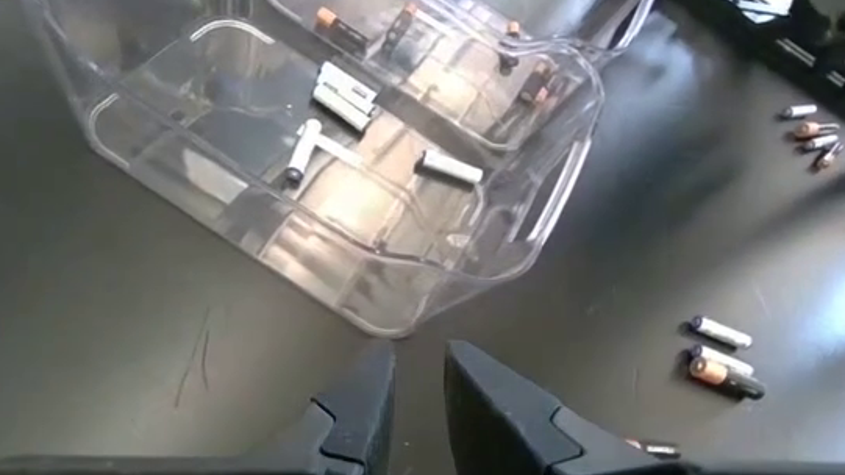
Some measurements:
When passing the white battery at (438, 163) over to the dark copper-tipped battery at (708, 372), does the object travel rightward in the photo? Yes
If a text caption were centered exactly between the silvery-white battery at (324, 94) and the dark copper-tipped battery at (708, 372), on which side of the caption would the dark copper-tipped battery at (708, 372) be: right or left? Right
